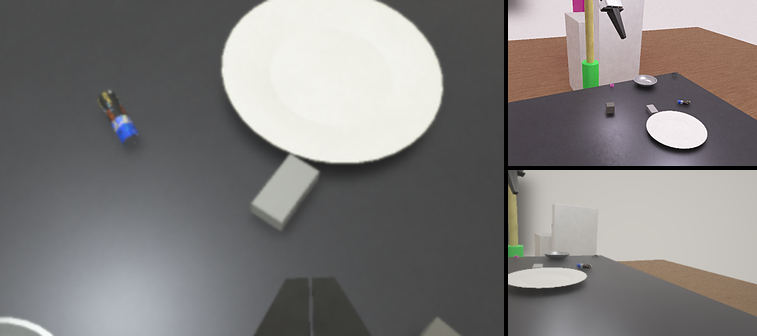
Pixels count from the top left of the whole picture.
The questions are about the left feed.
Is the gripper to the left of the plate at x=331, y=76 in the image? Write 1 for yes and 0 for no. 1
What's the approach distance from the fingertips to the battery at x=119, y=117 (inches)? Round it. Roughly 12 inches.
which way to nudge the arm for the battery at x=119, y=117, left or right Left.
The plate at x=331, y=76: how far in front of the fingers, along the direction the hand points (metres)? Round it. Roughly 0.36 metres.
